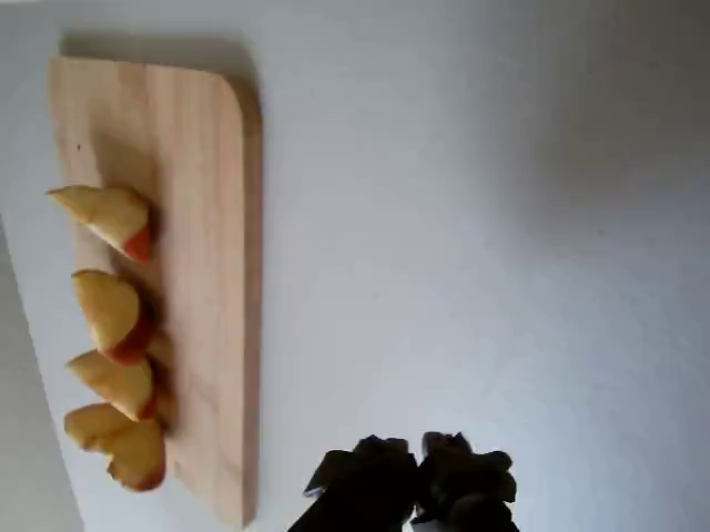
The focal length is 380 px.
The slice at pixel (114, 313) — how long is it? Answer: Approx. 2.1 inches
